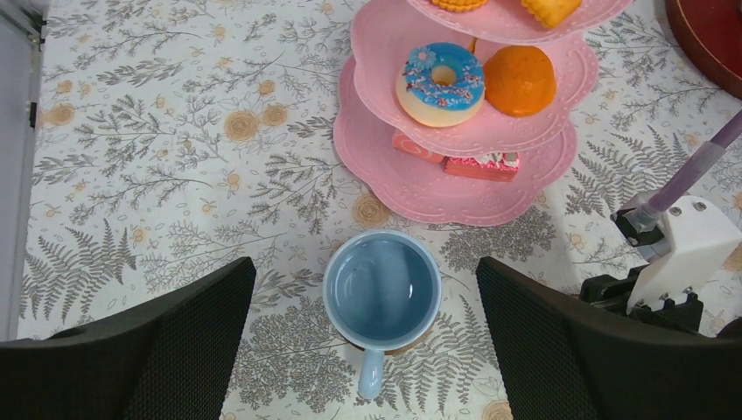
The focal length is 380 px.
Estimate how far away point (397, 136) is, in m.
0.387
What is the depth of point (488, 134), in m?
0.297
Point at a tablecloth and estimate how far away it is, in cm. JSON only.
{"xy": [131, 131], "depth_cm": 43.6}
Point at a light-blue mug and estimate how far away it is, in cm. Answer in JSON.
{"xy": [381, 289], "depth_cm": 32.5}
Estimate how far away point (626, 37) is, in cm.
44.6
